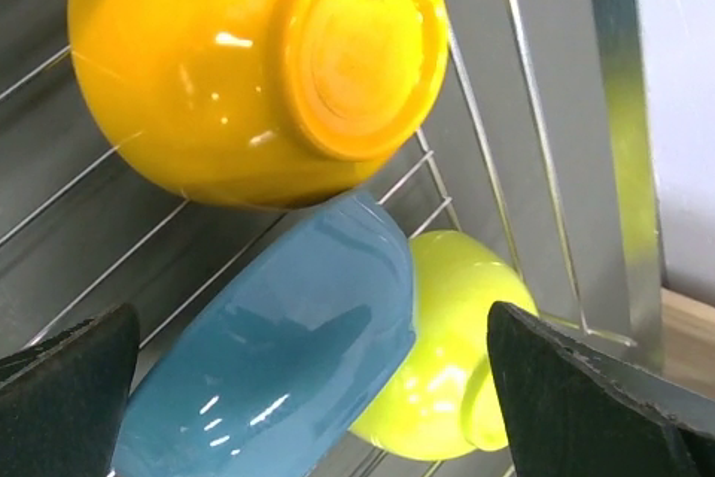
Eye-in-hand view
remaining fingertip advance to the orange bowl located at (250, 38)?
(A) 3.5 cm
(B) 5.7 cm
(C) 1.3 cm
(D) 2.1 cm
A

Nearer to the end effector: the blue bowl located at (274, 373) or the lime-yellow bowl located at (447, 351)?
(A) the lime-yellow bowl
(B) the blue bowl
B

Which way must you shift to be aligned with the orange bowl located at (250, 38): left or right?
(A) right
(B) left
B

